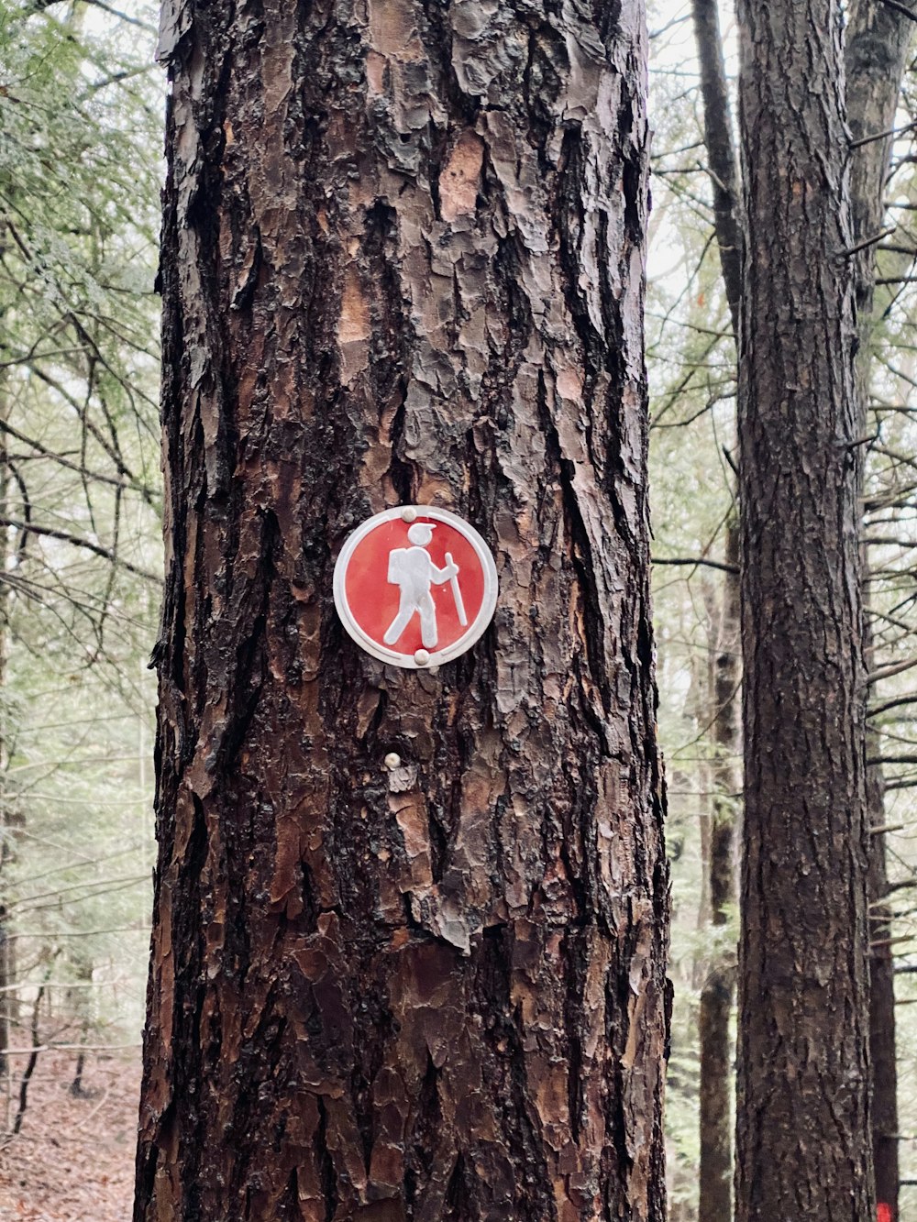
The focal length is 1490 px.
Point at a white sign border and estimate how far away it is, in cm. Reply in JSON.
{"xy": [472, 627], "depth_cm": 91.6}
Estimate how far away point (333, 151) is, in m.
0.937
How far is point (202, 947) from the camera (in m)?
0.913
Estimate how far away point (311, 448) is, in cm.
92.0
